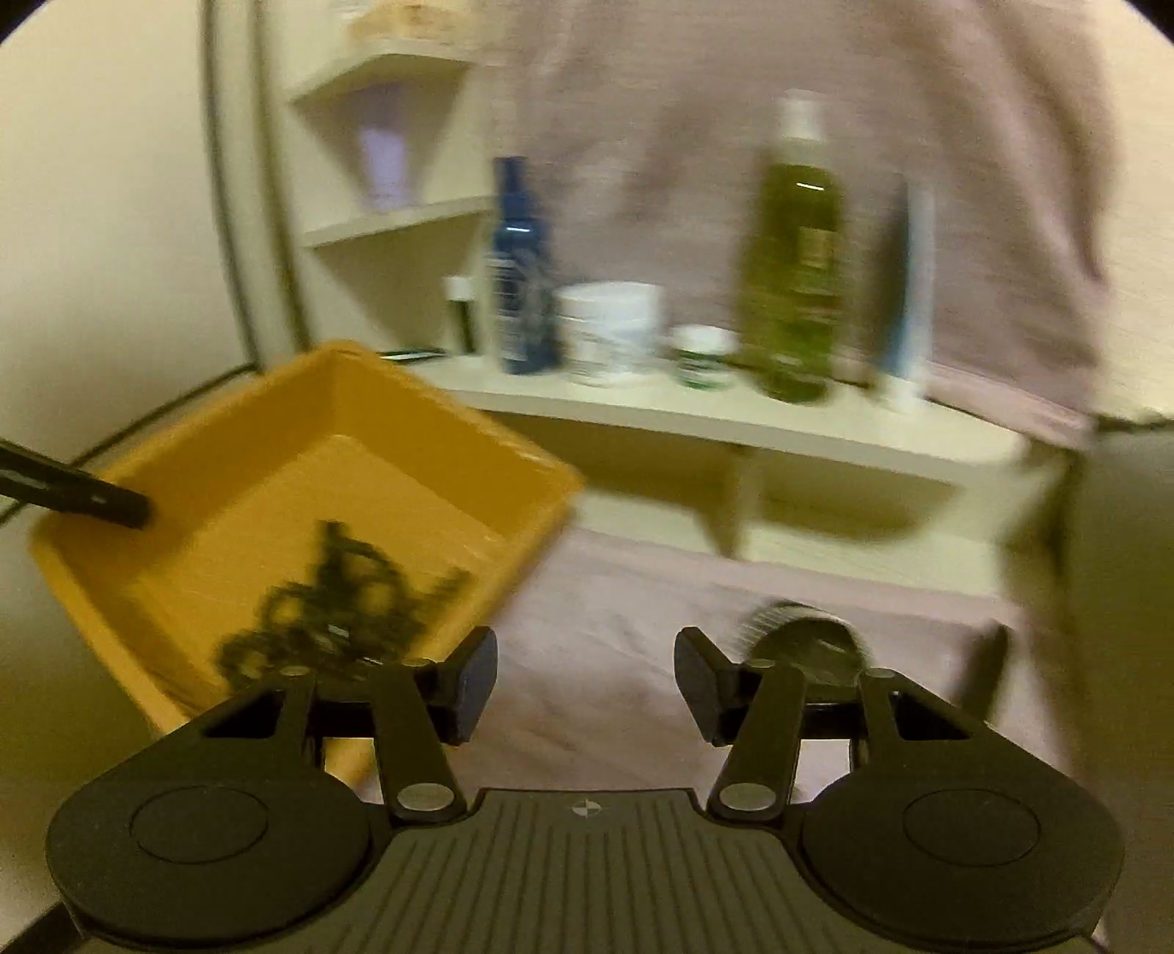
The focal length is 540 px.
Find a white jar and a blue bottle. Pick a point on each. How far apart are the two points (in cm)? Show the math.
White jar: pixel (609, 323), depth ≈ 31.5 cm
Blue bottle: pixel (519, 260), depth ≈ 32.8 cm
Offset across the image ≈ 7.6 cm
Depth offset = 32.8 - 31.5 = 1.3 cm
Total distance = √(offset across the image² + depth offset²) = √(7.6² + 1.3²) = 7.7 cm
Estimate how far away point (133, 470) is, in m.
0.226
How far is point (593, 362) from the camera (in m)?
0.331
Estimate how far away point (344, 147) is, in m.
0.353
